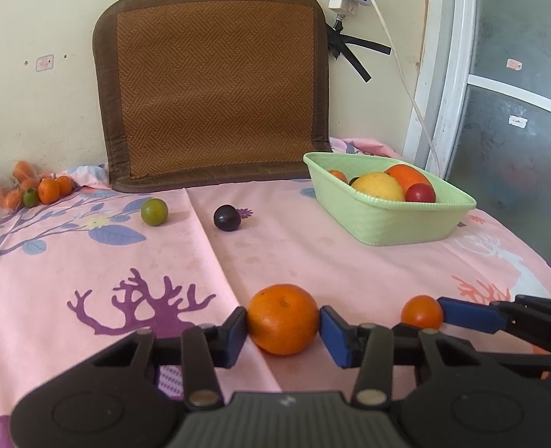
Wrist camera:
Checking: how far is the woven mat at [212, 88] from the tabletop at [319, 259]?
32.1 cm
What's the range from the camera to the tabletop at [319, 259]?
22.9 cm
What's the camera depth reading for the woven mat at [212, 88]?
39.6 cm
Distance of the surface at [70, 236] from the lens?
23.1 cm
